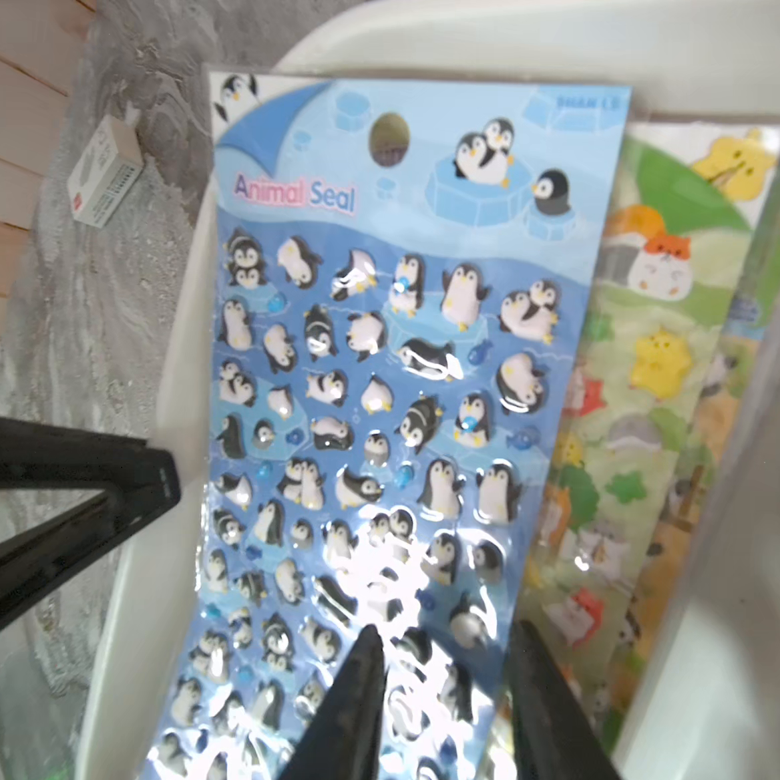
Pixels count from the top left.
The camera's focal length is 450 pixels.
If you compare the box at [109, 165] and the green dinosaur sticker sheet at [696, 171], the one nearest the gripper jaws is the green dinosaur sticker sheet.
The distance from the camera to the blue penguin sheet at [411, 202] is 9.8 cm.
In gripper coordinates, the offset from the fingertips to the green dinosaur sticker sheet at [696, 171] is 4.1 cm right, 8.6 cm up and 2.4 cm forward.
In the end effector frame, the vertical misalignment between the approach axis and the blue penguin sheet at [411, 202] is 7.9 cm up.
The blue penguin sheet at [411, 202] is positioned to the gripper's left.
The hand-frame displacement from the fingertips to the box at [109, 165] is 20.2 cm left, 8.4 cm up and 22.3 cm forward.
